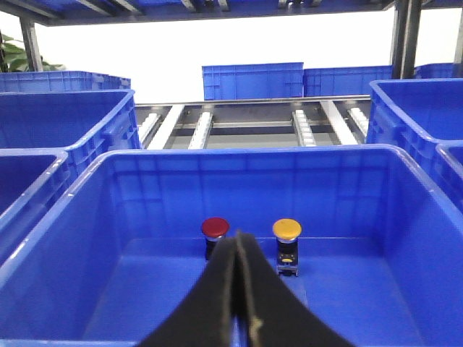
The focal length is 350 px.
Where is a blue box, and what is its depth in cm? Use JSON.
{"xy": [71, 118], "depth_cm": 82.9}
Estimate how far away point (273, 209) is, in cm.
54.0
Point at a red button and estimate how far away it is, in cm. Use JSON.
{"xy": [214, 227], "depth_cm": 48.3}
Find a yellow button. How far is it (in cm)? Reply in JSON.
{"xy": [286, 229], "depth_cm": 47.0}
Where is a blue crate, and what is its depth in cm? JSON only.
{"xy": [261, 81], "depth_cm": 143.9}
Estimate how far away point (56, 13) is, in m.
1.882
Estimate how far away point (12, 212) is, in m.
0.387
